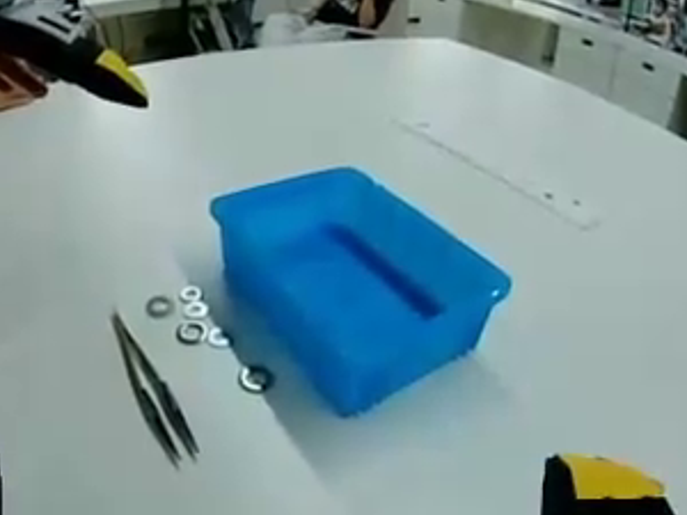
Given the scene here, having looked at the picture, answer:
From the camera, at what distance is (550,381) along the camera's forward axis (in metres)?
0.282

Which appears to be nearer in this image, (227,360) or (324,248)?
(227,360)

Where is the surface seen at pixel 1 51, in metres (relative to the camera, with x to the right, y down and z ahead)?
(-0.222, -0.138, 0.240)

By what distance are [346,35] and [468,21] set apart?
1156 mm

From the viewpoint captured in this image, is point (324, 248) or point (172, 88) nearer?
point (324, 248)

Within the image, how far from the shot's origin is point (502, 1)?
2.884m

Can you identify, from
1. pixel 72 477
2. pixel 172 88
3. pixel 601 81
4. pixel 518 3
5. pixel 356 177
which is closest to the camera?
pixel 72 477

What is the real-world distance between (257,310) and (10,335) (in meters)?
0.168

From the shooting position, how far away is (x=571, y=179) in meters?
0.530

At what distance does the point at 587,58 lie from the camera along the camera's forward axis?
7.302 ft

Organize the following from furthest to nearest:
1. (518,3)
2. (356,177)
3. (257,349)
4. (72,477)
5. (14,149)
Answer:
(518,3) > (14,149) > (356,177) > (257,349) > (72,477)

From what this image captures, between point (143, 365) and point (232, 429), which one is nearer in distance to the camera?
point (232, 429)

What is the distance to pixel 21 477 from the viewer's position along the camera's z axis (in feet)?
0.606

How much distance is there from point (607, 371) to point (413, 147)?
1.134 ft

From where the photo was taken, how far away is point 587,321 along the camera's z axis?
0.331 metres

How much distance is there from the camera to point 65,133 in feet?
1.710

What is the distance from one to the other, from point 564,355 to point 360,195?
0.625 feet

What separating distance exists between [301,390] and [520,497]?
13.4 centimetres

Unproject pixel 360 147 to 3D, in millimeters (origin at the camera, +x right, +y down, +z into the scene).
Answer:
(21, -123, 534)

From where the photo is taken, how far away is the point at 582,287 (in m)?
0.365

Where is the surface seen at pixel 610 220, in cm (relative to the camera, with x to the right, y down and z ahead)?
(28.8, -3.7, 46.3)

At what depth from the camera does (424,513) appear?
20.7cm

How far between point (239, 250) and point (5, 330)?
0.168 m
